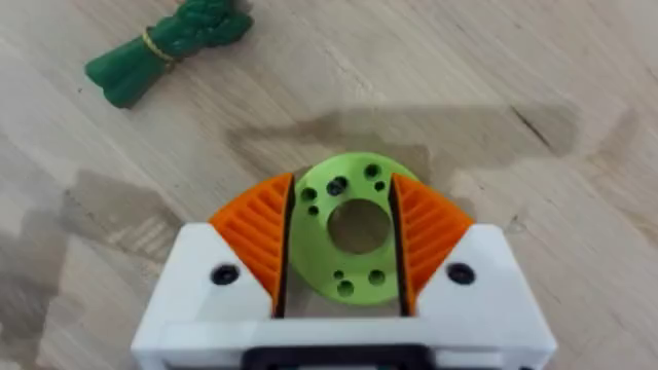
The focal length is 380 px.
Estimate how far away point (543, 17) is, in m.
0.21
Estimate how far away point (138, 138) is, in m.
0.24
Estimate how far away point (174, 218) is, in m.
0.24
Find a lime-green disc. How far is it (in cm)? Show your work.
Pixel: (353, 278)
Opposite edges: (336, 300), (360, 152)
Size in the image = √((360 − 336)² + (300 − 152)²) = 150 px
True size ≈ 8.7 cm
Distance from the camera = focal length × true size / size in the image = 380 × 8.7 / 150 = 22.0 cm
